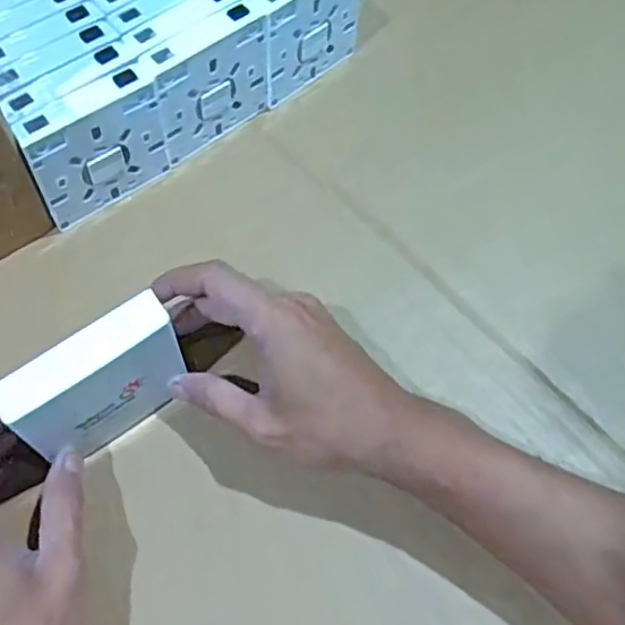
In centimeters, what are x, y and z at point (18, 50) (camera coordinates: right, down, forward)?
(-17.7, -15.8, 39.6)

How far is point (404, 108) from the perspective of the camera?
20.07 inches

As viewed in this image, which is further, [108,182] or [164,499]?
[108,182]

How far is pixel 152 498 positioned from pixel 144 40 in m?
0.27

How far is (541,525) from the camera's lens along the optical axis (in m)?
0.32

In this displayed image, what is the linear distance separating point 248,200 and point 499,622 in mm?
283

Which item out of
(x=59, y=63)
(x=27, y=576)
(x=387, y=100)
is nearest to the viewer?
(x=27, y=576)

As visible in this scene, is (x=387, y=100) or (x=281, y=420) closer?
(x=281, y=420)

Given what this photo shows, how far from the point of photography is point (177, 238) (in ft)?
1.46

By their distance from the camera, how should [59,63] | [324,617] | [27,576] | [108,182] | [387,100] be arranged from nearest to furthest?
[27,576], [324,617], [59,63], [108,182], [387,100]

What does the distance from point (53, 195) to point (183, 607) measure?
244mm

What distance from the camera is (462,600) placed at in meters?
0.36

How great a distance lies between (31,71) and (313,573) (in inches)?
12.57

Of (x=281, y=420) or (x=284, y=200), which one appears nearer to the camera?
(x=281, y=420)

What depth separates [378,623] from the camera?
35.3 centimetres

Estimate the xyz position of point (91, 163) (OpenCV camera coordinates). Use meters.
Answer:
(-0.137, -0.092, 0.414)

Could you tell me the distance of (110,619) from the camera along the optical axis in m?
0.34

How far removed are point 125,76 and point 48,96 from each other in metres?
0.05

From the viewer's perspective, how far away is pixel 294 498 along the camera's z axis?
0.38 meters

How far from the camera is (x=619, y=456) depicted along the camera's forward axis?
0.40 m

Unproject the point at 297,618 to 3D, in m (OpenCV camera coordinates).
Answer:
(-0.008, 0.149, 0.353)

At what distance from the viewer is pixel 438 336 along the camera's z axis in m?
0.42

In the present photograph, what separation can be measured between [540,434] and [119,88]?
0.31 metres
